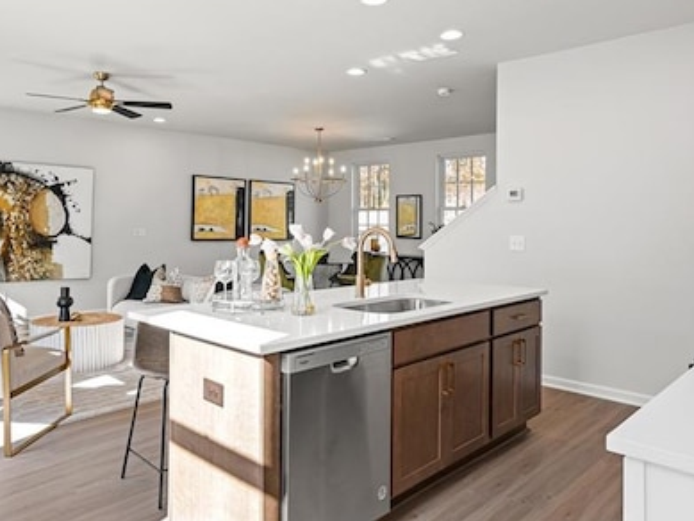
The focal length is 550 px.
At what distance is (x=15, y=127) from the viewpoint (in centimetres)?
617

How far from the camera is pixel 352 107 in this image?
6211mm

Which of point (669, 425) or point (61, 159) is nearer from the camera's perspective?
point (669, 425)

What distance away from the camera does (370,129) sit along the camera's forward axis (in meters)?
7.60

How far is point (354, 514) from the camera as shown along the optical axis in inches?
87.0

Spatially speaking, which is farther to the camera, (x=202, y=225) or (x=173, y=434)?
(x=202, y=225)

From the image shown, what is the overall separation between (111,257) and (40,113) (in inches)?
79.8

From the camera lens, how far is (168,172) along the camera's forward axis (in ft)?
25.2

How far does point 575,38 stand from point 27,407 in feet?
15.1

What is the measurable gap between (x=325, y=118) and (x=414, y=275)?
2920 millimetres

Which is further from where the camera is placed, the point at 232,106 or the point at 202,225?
the point at 202,225

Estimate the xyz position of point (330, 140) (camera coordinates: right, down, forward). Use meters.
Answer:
(-0.27, -1.93, 8.57)

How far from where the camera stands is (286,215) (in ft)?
30.8

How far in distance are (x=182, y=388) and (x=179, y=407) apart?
0.08 metres

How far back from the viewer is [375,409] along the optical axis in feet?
7.39

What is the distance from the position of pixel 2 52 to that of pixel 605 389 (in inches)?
208

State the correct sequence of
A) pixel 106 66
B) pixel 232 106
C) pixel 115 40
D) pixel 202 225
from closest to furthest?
pixel 115 40, pixel 106 66, pixel 232 106, pixel 202 225

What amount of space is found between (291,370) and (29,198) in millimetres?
5838

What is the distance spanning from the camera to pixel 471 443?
2.88 m

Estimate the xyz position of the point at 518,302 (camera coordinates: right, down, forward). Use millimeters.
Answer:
(968, 228, 3232)

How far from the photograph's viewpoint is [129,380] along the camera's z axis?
4.32 meters

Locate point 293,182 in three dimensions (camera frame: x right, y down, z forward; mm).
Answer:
(-952, -1369, 9423)

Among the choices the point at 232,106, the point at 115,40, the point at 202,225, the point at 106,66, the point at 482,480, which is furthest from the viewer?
the point at 202,225
